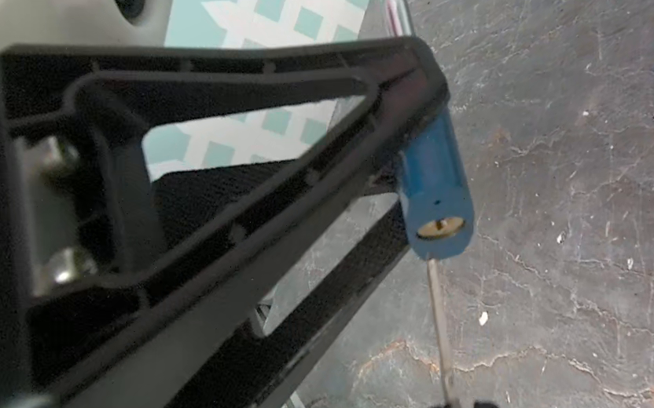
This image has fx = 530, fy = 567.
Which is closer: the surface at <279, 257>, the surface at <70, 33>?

surface at <279, 257>

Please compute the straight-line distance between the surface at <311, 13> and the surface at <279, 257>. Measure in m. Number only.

0.621

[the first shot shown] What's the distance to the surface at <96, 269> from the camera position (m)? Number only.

0.099

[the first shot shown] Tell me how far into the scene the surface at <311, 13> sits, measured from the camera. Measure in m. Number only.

0.671

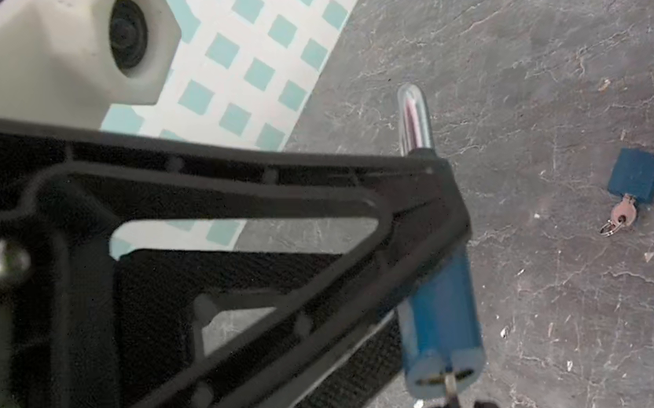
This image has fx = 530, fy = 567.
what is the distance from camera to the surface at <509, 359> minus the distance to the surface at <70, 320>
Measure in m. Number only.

0.203

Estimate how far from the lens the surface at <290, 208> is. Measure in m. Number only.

0.099

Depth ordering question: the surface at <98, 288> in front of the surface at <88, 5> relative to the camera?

Yes.

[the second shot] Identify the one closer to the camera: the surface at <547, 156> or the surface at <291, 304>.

surface at <291, 304>

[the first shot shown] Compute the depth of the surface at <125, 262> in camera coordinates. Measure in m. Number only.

0.099

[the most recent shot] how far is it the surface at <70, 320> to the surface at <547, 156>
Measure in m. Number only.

0.294

